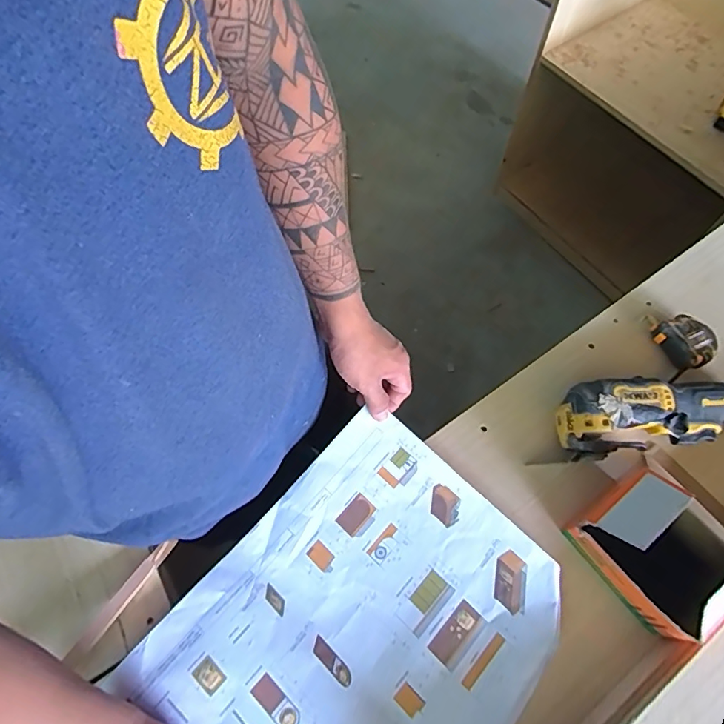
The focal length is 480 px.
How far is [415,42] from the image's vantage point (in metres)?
1.912

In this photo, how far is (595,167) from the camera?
1545mm

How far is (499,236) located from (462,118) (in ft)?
1.904

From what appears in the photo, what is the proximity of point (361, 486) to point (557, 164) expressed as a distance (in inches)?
58.19

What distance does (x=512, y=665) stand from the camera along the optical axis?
48.3 cm

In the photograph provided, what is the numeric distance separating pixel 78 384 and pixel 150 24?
0.170 meters

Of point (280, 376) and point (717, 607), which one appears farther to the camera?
point (717, 607)

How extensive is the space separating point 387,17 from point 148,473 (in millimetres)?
2182

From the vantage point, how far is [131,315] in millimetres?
233

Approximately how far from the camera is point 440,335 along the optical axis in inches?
57.15

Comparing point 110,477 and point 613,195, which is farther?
point 613,195

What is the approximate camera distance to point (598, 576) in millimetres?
515

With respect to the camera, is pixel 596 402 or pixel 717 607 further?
pixel 596 402

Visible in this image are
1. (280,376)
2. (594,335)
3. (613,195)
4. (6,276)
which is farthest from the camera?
(613,195)

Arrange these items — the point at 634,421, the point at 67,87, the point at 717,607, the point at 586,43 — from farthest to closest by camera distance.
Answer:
the point at 586,43 > the point at 634,421 > the point at 717,607 > the point at 67,87

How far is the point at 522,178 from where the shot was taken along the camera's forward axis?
5.326ft

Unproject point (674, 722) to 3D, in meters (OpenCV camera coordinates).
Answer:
(0.272, 0.312, 0.427)

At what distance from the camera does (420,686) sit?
0.482 metres

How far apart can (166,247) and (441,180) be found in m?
1.653

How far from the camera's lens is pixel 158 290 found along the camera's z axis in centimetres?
23.7

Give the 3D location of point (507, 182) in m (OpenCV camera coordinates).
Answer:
(0.507, -0.627, 1.627)

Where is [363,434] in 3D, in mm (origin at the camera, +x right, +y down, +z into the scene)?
(2, 82, 555)

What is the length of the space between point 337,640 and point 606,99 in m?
1.296
